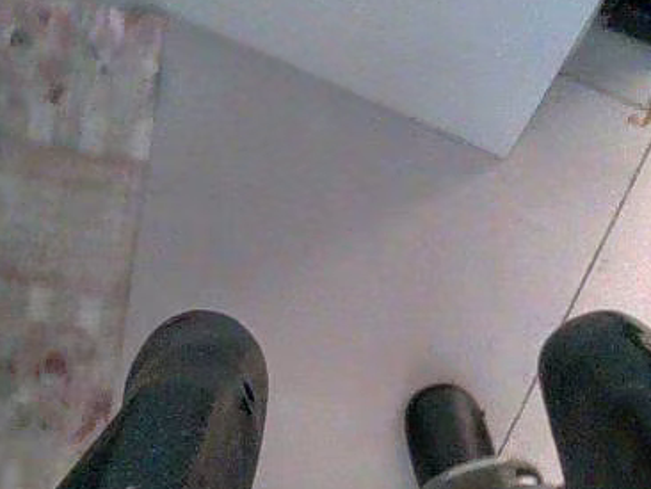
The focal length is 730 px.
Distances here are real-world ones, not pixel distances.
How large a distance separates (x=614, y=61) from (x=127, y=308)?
1.566 ft

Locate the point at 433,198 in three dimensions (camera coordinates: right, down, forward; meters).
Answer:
(0.093, -0.039, 0.630)

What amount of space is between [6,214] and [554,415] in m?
0.662

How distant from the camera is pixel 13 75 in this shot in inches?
27.06

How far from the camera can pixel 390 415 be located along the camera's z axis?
620 millimetres

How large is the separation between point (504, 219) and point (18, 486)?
1.621ft

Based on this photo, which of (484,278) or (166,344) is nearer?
(166,344)

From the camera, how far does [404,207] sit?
633 millimetres

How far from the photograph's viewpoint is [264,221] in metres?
0.652

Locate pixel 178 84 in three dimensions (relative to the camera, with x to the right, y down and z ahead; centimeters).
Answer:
(-13.1, -14.3, 67.5)

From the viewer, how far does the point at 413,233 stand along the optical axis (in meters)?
0.630

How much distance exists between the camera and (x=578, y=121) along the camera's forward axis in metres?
0.623

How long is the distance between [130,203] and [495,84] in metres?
0.354

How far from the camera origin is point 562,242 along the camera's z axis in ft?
2.019

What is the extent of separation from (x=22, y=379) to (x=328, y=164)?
0.337 metres

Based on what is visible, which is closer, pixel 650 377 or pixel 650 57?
pixel 650 377

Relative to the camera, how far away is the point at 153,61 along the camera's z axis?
67.4 centimetres

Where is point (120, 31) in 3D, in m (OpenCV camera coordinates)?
(-0.182, -0.189, 0.676)

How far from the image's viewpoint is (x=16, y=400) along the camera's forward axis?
25.89 inches

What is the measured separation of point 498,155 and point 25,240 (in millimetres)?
429
